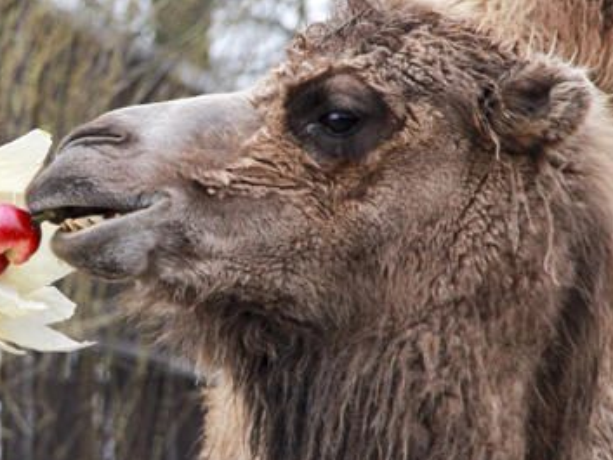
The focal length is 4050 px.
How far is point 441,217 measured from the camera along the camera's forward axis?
22.0 feet

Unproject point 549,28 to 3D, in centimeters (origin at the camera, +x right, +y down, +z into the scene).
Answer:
(51, -42, 851)

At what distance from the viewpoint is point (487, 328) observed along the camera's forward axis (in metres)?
6.66

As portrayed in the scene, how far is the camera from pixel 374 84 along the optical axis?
6.76 metres

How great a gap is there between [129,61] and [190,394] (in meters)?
1.61

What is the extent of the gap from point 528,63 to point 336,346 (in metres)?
0.60

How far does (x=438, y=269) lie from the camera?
6646 millimetres

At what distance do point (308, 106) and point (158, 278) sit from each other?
0.49 metres

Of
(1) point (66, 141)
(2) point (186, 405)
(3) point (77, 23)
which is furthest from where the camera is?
(2) point (186, 405)

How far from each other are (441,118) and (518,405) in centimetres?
49

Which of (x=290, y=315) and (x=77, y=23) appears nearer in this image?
(x=290, y=315)

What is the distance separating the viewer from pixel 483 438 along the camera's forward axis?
664 centimetres

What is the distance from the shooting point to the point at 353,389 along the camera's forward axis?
6.64 metres

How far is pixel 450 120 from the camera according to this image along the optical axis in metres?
6.77

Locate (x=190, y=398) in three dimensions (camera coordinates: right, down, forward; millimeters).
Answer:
(-491, 712, 17086)

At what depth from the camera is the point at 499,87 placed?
6.79 meters

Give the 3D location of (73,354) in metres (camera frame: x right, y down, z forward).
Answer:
(-0.92, 0.49, 15.91)

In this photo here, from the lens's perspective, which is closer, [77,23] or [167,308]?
[167,308]

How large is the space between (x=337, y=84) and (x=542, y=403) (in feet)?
2.11

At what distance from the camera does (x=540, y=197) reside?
22.2 ft

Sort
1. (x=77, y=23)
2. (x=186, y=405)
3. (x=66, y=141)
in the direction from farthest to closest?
(x=186, y=405)
(x=77, y=23)
(x=66, y=141)

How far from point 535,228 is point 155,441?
1035 cm
